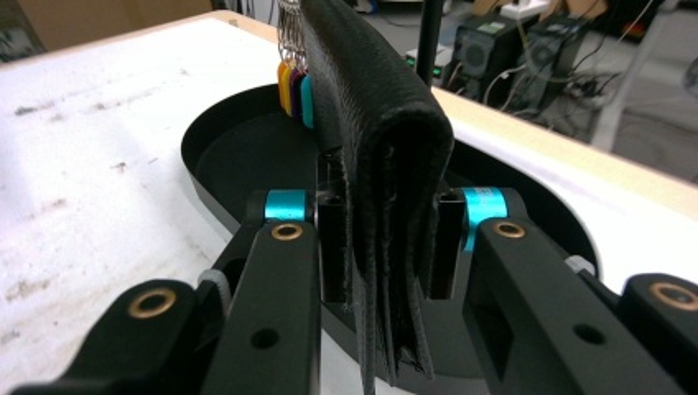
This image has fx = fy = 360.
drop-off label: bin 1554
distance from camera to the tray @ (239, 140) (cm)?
30.8 centimeters
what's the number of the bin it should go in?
it should go in bin 1554.
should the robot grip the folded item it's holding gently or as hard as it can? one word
gently
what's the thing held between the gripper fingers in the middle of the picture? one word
wallet
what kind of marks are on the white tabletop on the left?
brownish smudges and scuffs
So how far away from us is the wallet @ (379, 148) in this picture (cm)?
7.7 centimeters
